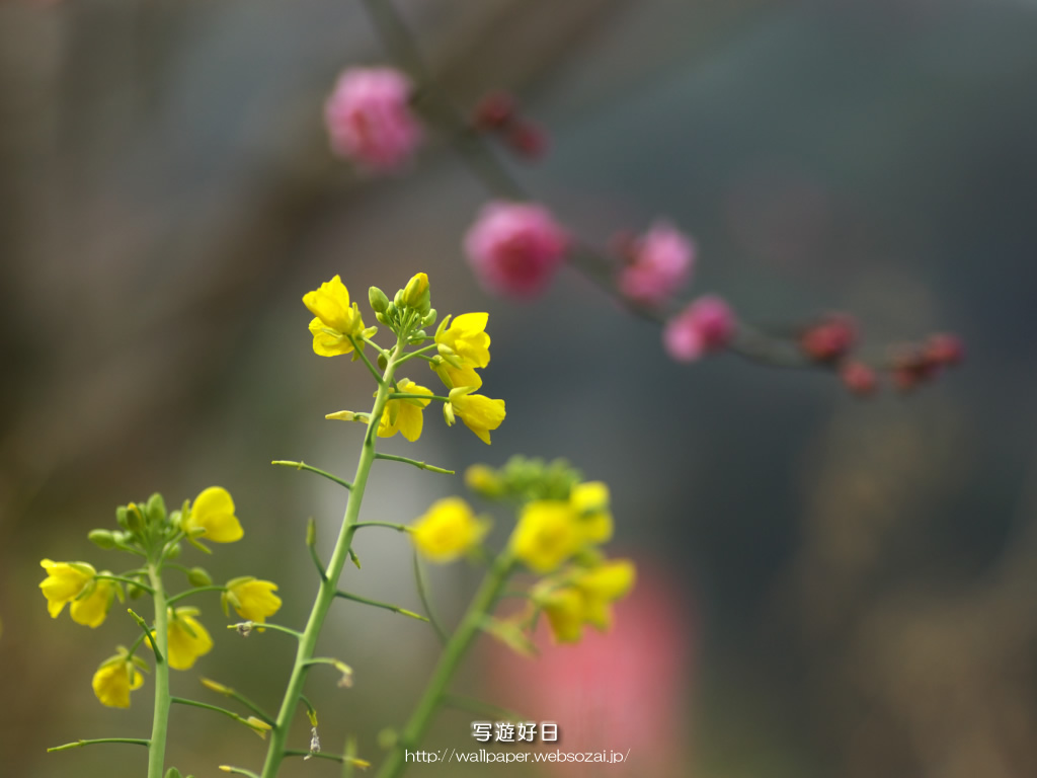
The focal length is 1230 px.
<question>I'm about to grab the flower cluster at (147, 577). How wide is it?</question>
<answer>My estimate is 0.042 m.</answer>
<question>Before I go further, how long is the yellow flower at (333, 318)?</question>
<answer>Somewhere around 0.016 m.</answer>
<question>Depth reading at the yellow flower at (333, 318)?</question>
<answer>I'd estimate 0.276 m.</answer>
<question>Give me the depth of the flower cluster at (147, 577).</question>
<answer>Close to 0.303 m.</answer>
